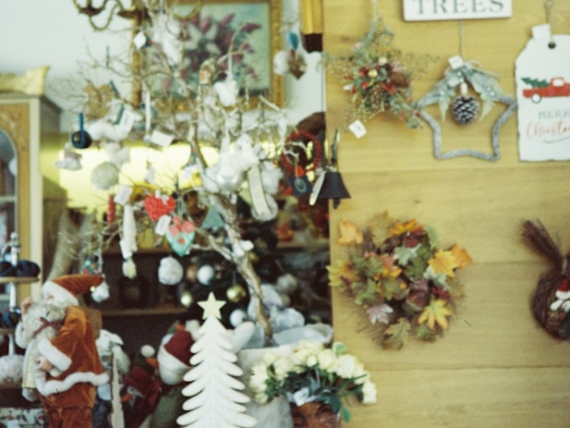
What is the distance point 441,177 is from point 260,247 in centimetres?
155

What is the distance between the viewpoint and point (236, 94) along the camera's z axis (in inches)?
129

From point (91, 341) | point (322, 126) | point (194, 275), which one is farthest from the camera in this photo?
point (194, 275)

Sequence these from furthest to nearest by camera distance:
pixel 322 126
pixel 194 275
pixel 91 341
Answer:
1. pixel 194 275
2. pixel 322 126
3. pixel 91 341

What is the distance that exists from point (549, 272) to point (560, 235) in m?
0.12

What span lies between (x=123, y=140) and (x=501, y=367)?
1534 mm

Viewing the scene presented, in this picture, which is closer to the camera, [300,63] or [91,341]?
[91,341]

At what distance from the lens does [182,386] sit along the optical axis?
309 centimetres

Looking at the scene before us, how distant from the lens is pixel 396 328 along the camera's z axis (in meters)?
2.98

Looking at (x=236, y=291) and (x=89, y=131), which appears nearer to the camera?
(x=89, y=131)

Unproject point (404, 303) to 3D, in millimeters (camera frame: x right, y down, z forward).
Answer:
(366, 275, 2983)

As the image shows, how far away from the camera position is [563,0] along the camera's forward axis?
305 cm

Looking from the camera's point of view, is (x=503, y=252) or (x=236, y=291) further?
(x=236, y=291)

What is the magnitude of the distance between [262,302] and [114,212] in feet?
2.39

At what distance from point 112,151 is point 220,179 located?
50 centimetres

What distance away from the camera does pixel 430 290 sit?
2981 mm

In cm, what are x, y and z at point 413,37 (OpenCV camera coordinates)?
(41, -57, 308)

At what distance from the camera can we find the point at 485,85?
3.00m

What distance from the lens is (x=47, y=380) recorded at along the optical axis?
287 cm

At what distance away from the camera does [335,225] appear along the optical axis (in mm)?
3057

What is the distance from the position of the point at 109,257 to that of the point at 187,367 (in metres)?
2.38

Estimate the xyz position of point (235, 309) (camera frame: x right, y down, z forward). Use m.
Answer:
(-0.21, 0.40, 4.15)

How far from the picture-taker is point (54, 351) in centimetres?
286
